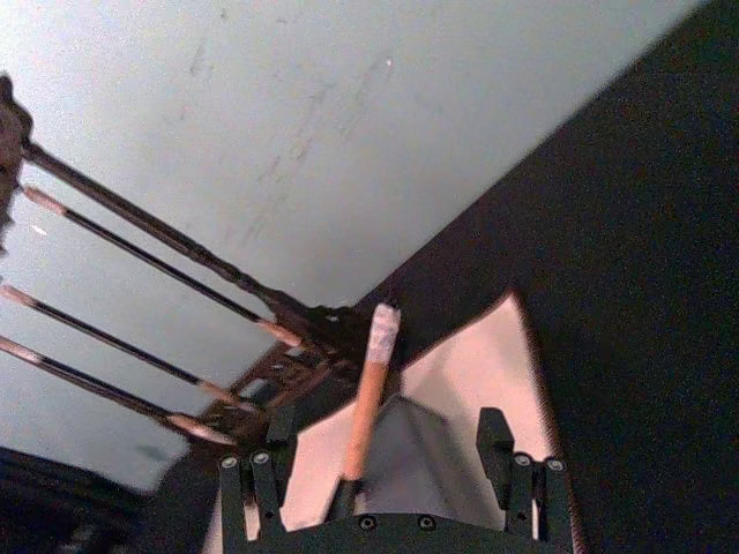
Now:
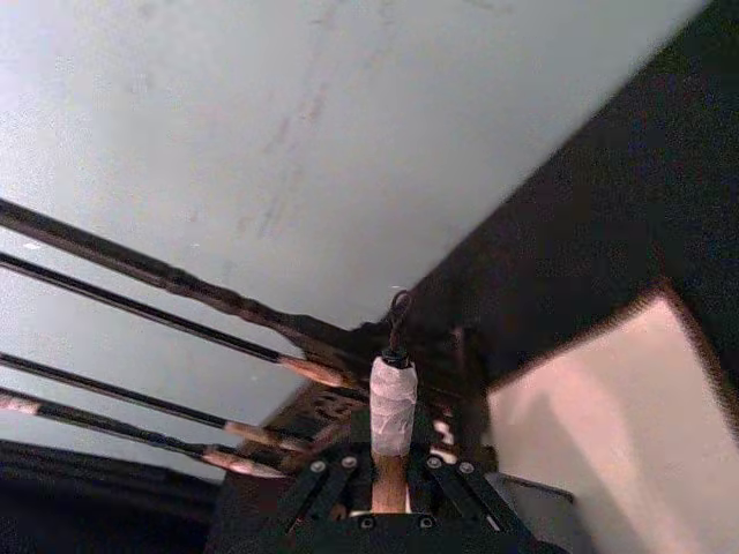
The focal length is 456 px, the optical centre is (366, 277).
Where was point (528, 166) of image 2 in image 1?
[449, 216]
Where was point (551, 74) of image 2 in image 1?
[466, 154]
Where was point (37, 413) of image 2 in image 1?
[41, 363]
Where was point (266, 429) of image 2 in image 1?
[230, 391]
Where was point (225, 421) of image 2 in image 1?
[199, 380]
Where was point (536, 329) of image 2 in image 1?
[439, 324]
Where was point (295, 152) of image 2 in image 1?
[281, 183]
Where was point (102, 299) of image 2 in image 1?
[143, 257]
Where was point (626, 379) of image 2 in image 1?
[485, 347]
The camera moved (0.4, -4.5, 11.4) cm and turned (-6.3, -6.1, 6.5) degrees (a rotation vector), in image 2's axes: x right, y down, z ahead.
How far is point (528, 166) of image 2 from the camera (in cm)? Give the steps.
Same point in image 1: (449, 216)
Lens distortion: small
With the camera's turn undone = (449, 216) rotated by (6.3, 6.1, -6.5) degrees = (492, 149)
Disparity in x = 492 - 528 = -36 px
Pixels from centre = 492 - 366 = 126 px
Depth = (focal length · move right - pixels from centre · move ahead) / disparity = (456 · 0.4 - 126 · 11.4) / (-36) = (182.4 - 1436.4) / (-36) = -1254 / (-36) = 34.8 cm
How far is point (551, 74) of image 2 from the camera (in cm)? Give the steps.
Same point in image 1: (466, 154)
Lens distortion: small
With the camera's turn undone = (466, 154) rotated by (6.3, 6.1, -6.5) degrees = (505, 80)
Disparity in x = 505 - 551 = -46 px
Pixels from centre = 505 - 366 = 139 px
Depth = (focal length · move right - pixels from centre · move ahead) / disparity = (456 · 0.4 - 139 · 11.4) / (-46) = (182.4 - 1584.6) / (-46) = -1402.2 / (-46) = 30.5 cm
